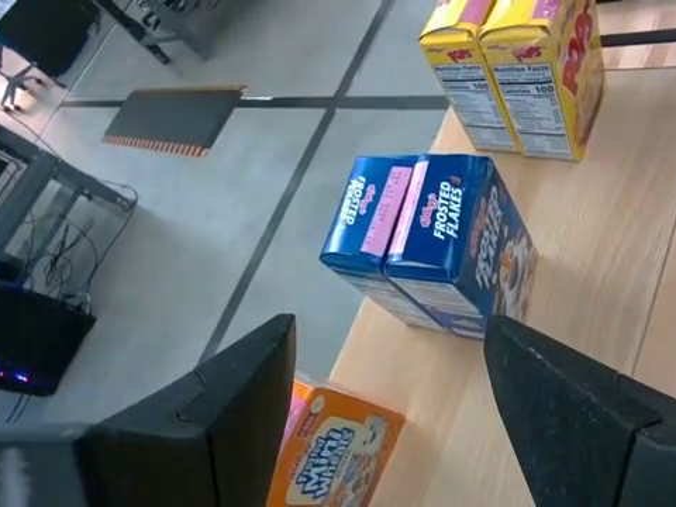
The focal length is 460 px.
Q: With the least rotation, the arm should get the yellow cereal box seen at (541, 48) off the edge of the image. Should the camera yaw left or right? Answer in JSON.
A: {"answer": "left"}
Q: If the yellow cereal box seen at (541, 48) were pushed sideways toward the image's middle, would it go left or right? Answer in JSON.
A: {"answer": "left"}
